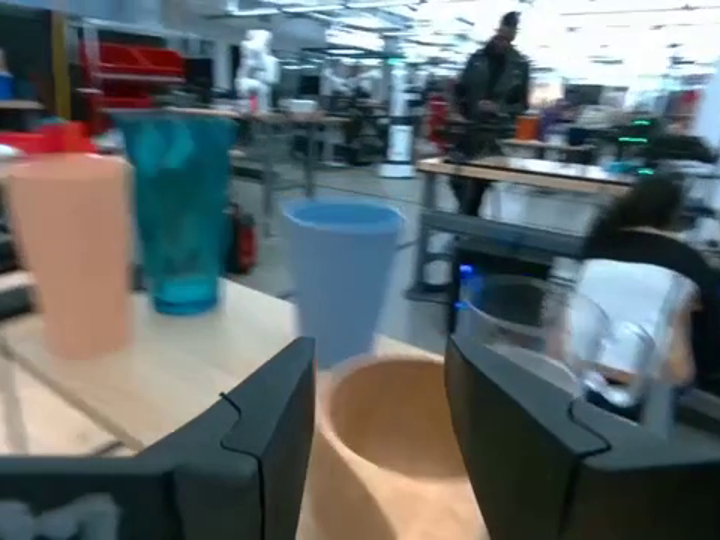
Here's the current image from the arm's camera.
Give the straight-line distance between the wooden mug @ (x=375, y=381) and the tool tip. -> 116 millimeters
